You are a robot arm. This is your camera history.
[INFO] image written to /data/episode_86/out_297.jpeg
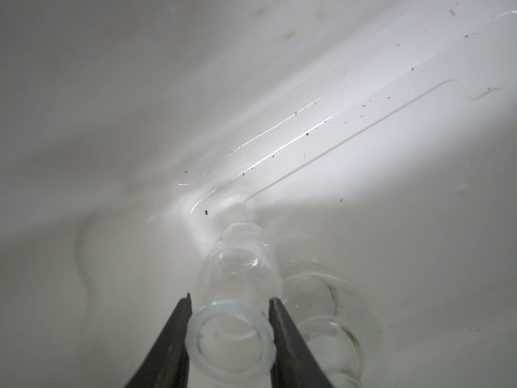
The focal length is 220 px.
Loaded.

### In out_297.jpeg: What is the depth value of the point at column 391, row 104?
About 6.7 inches.

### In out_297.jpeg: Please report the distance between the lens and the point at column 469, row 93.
About 6.6 inches.

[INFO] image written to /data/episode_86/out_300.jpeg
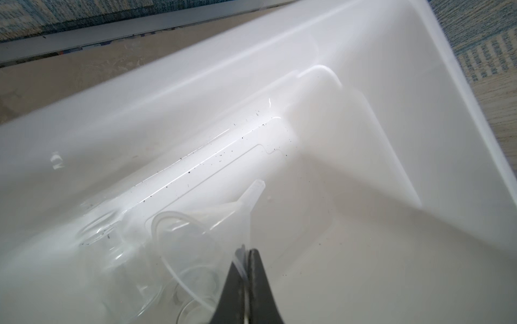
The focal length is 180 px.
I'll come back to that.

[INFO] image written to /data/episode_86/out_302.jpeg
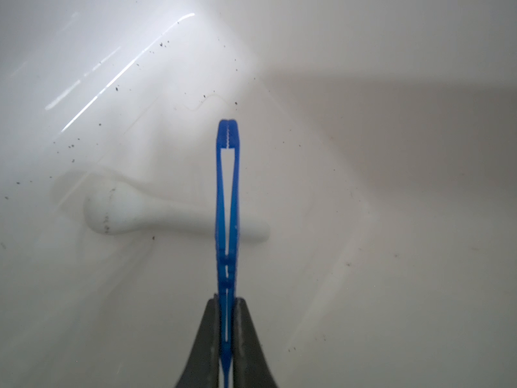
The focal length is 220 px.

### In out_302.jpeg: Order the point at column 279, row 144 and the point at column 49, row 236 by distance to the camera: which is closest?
The point at column 49, row 236.

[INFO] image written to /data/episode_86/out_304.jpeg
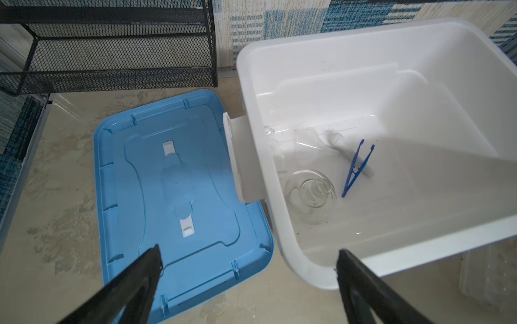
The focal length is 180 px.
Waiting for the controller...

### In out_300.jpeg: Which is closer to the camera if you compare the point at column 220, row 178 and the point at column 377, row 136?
The point at column 377, row 136.

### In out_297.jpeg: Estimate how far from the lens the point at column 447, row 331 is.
About 7.5 inches.

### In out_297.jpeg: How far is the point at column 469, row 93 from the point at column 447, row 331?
About 6.5 inches.

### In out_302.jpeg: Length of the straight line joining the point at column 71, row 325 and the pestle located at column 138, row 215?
About 2.4 inches.

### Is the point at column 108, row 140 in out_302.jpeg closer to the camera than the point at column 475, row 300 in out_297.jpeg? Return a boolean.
True

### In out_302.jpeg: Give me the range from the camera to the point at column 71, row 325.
About 4.0 inches.

